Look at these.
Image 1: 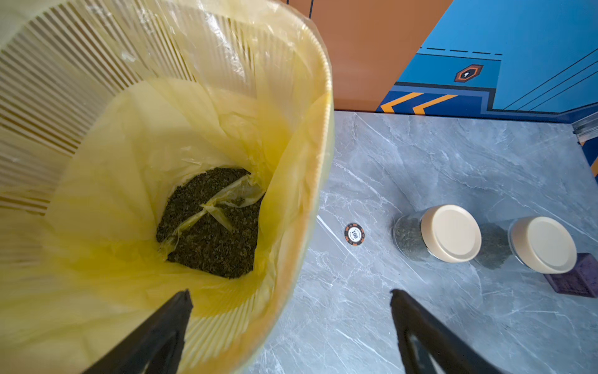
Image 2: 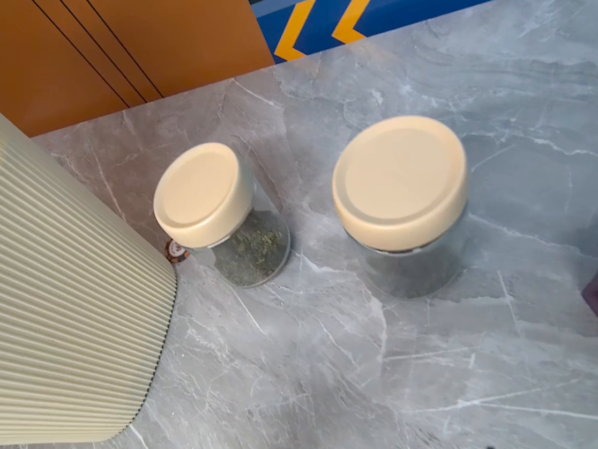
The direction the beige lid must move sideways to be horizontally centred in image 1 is left.
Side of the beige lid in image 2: left.
